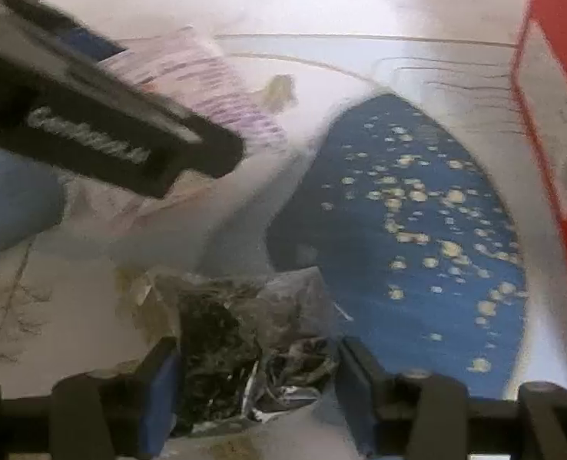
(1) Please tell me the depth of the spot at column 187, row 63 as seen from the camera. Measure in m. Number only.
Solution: 0.213
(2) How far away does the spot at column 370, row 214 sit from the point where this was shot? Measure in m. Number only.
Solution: 0.229
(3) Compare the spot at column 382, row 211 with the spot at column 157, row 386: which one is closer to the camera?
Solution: spot at column 157, row 386
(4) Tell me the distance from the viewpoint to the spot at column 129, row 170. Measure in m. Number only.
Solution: 0.133
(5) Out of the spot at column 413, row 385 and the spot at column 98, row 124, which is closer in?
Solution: spot at column 413, row 385
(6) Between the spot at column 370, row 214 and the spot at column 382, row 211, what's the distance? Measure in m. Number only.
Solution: 0.005
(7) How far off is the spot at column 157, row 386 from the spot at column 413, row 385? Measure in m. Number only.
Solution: 0.047
